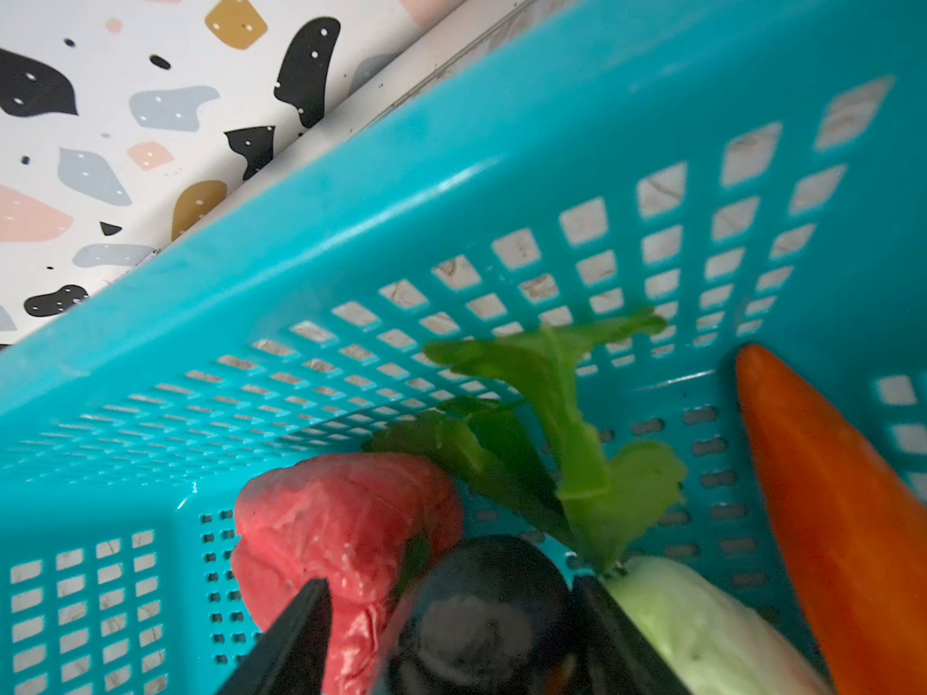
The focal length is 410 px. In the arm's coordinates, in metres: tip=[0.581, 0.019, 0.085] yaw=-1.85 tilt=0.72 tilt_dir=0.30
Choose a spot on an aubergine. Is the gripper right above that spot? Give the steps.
Aubergine: at (483, 635)
Going straight down, the gripper lands at: (447, 598)
Gap right in the image ~ 0.014 m
Gap up in the image ~ 0.000 m
Image right, in the arm's axes = (cos(yaw), sin(yaw)) = (cos(-1.85), sin(-1.85)) = (-0.276, -0.961)
Image up, in the arm's axes = (-sin(yaw), cos(yaw)) = (0.961, -0.276)
Move = gap right * image right + gap up * image up = 0.014 * (-0.276, -0.961) + 0.000 * (0.961, -0.276) = (-0.004, -0.013) m
Goal = tip + move = (0.581, 0.019) + (-0.004, -0.013) = (0.577, 0.006) m
Length of the move = sqrt((-0.004)**2 + (-0.013)**2) = 0.014 m
Lined up (within 0.02 m)? 0.014 < 0.02, so yes
